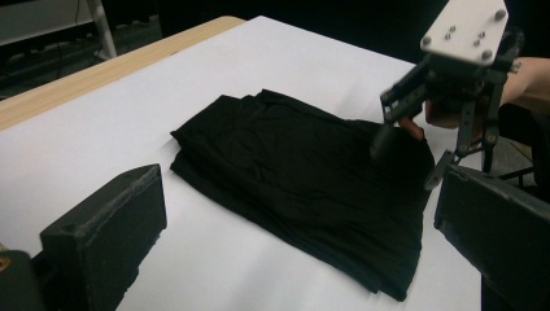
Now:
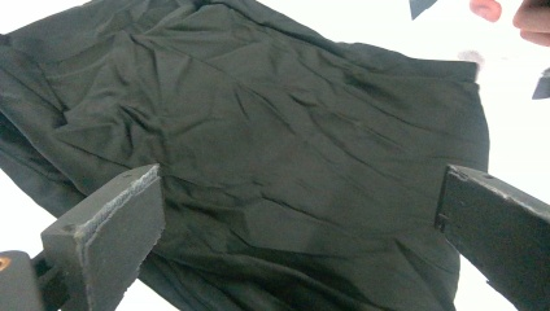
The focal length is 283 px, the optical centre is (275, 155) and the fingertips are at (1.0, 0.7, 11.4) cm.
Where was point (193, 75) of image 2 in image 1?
[280, 143]
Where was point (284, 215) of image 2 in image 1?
[335, 204]
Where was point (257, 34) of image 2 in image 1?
[305, 119]
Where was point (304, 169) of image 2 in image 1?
[339, 184]
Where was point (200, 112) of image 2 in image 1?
[288, 160]
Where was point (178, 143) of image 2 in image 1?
[282, 175]
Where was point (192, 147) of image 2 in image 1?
[288, 176]
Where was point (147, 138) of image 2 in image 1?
[268, 172]
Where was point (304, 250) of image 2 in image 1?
[347, 218]
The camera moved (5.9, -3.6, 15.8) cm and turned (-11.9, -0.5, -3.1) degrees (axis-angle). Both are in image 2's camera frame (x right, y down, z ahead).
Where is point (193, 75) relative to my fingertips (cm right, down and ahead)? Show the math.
In image 1: (280, 143)
Lens distortion: small
With the camera's turn undone = (280, 143) rotated by (11.9, 0.5, 3.1) degrees = (285, 83)
Disparity in x = 285 - 193 = 92 px
Pixels from centre = 285 - 275 = 10 px
Depth = (focal length * move right - pixels from centre * move ahead) / disparity = (283 * 5.9 - 10 * 15.8) / 92 = (1669.7 - 158) / 92 = 1511.7 / 92 = 16.4 cm
Right of the camera = (x - centre x) * depth / focal length = (193 - 275) * 16.4 / 283 = -4.8 cm
Down from the camera = (y - centre y) * depth / focal length = (75 - 155) * 16.4 / 283 = -4.6 cm
Offset = (right, down, depth) - fingertips = (-4.8, -4.6, 16.4) - (1.0, 0.7, 11.4) = (-5.8, -5.3, 5.0) cm
Between the fingers? no
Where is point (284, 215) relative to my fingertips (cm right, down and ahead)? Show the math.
In image 1: (335, 204)
Lens distortion: small
With the camera's turn undone = (335, 204) rotated by (11.9, 0.5, 3.1) degrees = (336, 148)
Disparity in y = 148 - 215 = -67 px
Pixels from centre = 148 - 155 = -7 px
Depth = (focal length * move down - pixels from centre * move ahead) / disparity = (283 * (-3.6) - (-7) * 15.8) / (-67) = (-1018.8 - (-110.6)) / (-67) = -908.2 / (-67) = 13.6 cm
Right of the camera = (x - centre x) * depth / focal length = (284 - 275) * 13.6 / 283 = 0.4 cm
Down from the camera = (y - centre y) * depth / focal length = (215 - 155) * 13.6 / 283 = 2.9 cm
Offset = (right, down, depth) - fingertips = (0.4, 2.9, 13.6) - (1.0, 0.7, 11.4) = (-0.6, 2.2, 2.2) cm
Between the fingers? no
